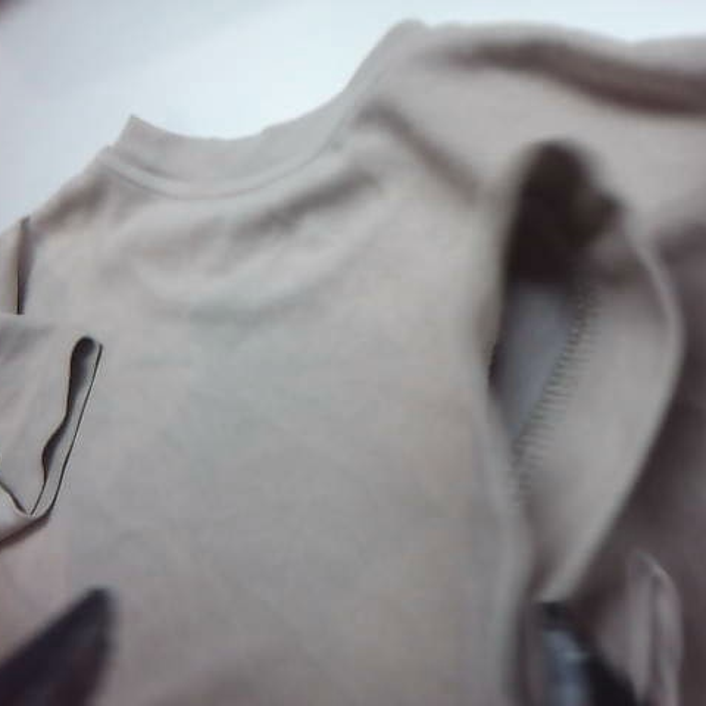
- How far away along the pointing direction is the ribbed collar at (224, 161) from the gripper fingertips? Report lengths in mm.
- ~230 millimeters
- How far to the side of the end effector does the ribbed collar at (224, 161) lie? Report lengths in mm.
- 67 millimeters left
